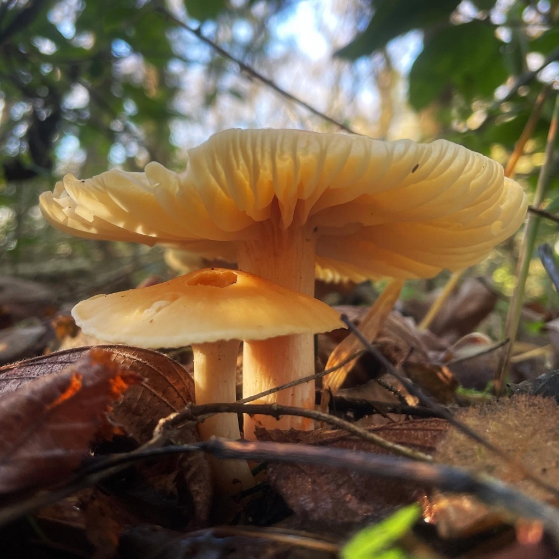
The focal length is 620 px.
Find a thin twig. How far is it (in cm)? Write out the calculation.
Pixel: (307, 414)
Endpoints: (179, 412), (432, 459)
Apparent size = √((432 − 179)² + (459 − 412)²) = 257 px
Actual size ≈ 3.4 cm
Depth = focal length × actual size ÷ apparent size = 620 × 3.4 ÷ 257 = 8.2 cm
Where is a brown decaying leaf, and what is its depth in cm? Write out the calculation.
Pixel: (349, 486)
Endpoints: (277, 489), (434, 449)
Apparent size = √((434 − 277)² + (489 − 449)²) = 162 px
Actual size ≈ 2.1 cm
Depth = focal length × actual size ÷ apparent size = 620 × 2.1 ÷ 162 = 8.0 cm
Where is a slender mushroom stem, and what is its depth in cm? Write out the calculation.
Pixel: (281, 350)
Endpoints: (278, 427), (281, 228)
Apparent size = √((281 − 278)² + (427 − 228)²) = 199 px
Actual size ≈ 3.4 cm
Depth = focal length × actual size ÷ apparent size = 620 × 3.4 ÷ 199 = 10.6 cm
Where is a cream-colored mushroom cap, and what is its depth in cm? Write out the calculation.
Pixel: (309, 193)
Endpoints: (44, 193), (524, 207)
Apparent size = √((524 − 44)² + (207 − 193)²) = 480 px
Actual size ≈ 7.4 cm
Depth = focal length × actual size ÷ apparent size = 620 × 7.4 ÷ 480 = 9.6 cm
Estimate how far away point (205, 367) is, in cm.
9.5
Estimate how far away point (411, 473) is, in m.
0.061
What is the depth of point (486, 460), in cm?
7.4
